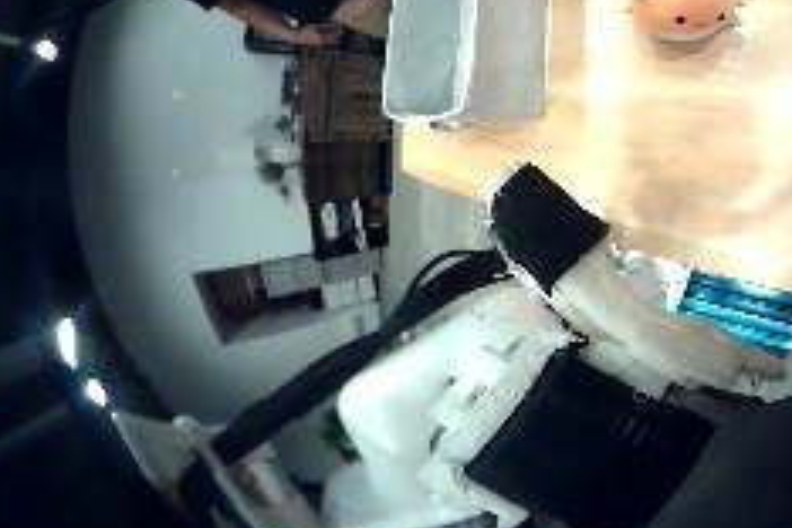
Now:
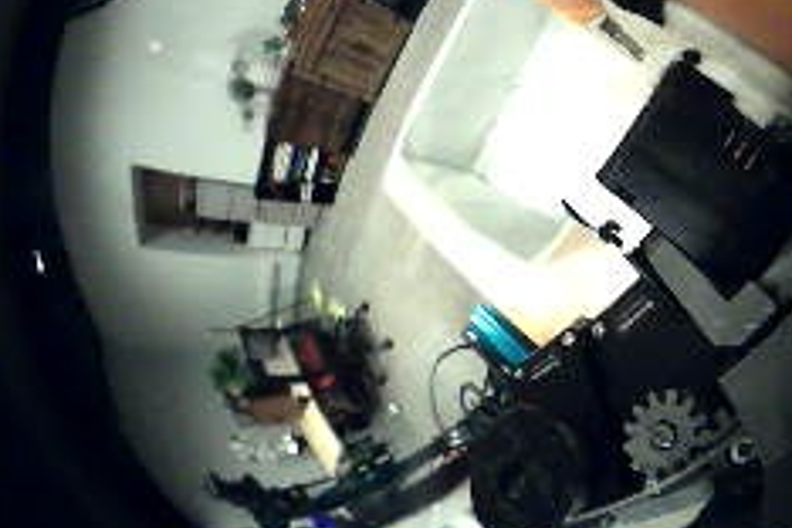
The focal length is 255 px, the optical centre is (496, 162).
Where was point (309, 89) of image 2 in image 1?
[330, 149]
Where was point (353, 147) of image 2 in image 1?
[388, 185]
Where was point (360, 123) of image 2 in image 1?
[385, 162]
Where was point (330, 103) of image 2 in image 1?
[352, 154]
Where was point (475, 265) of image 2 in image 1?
[479, 186]
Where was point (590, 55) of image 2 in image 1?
out of view
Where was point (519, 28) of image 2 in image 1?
[439, 1]
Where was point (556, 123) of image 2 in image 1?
hidden
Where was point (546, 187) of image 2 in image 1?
hidden
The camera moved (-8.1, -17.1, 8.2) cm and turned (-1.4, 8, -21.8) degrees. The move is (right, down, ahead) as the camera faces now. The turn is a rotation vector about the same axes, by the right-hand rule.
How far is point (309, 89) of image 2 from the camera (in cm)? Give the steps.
Match in image 1: (330, 149)
Lens distortion: too large to triangulate
Estimated depth ≈ 173.8 cm
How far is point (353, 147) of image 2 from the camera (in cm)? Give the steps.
Match in image 1: (388, 185)
Lens distortion: too large to triangulate
Estimated depth ≈ 226.6 cm
